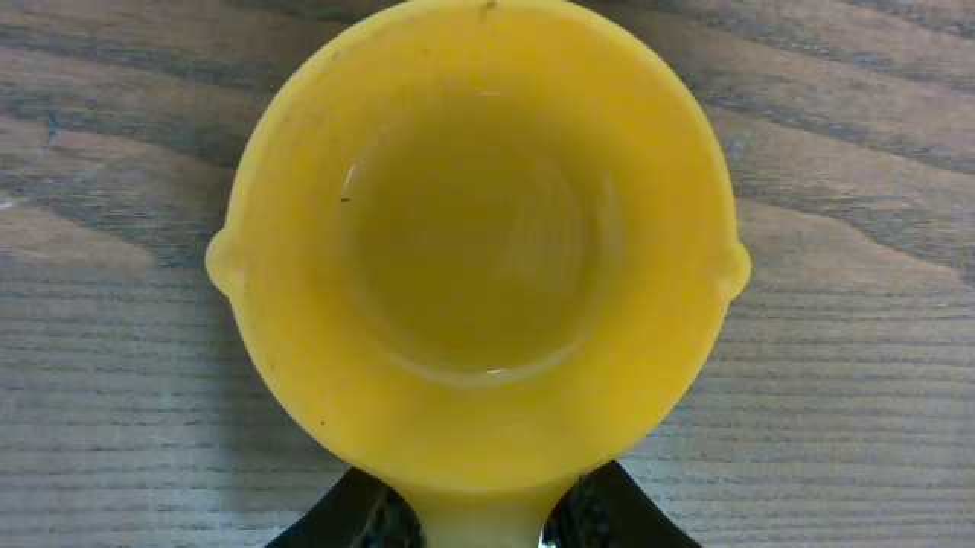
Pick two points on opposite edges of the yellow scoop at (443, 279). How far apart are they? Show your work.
Actual size ≈ 6.7 cm
Edges: (300, 423), (661, 63)
Size in the image = √((661 − 300)² + (423 − 63)²) = 510 px
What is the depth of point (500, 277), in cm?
8.9
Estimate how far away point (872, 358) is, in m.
0.106
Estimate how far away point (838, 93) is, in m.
0.095
